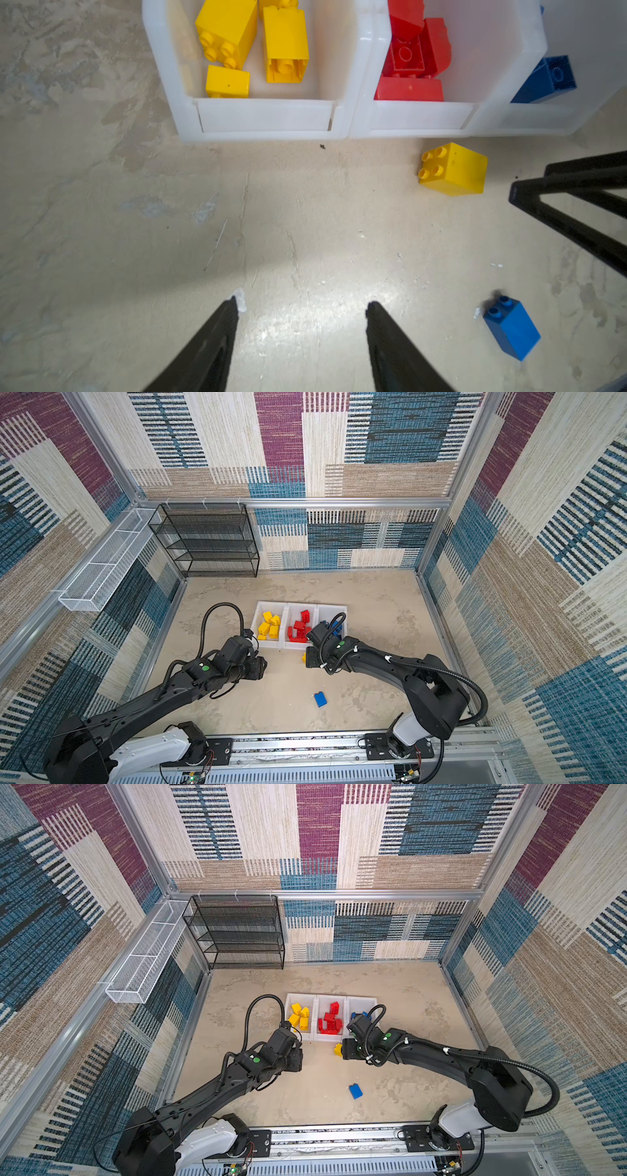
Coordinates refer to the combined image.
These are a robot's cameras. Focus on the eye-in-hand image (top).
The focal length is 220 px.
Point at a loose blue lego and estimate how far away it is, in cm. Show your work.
Pixel: (512, 327)
Edges: (495, 338), (530, 317)
Apparent size = √((530 - 495)² + (338 - 317)²) = 41 px
Real size ≈ 3.5 cm
Depth = focal length · real size / apparent size = 220 · 3.5 / 41 = 18.8 cm
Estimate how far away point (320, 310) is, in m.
0.180
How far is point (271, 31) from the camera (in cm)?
16.3
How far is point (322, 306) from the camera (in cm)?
18.0
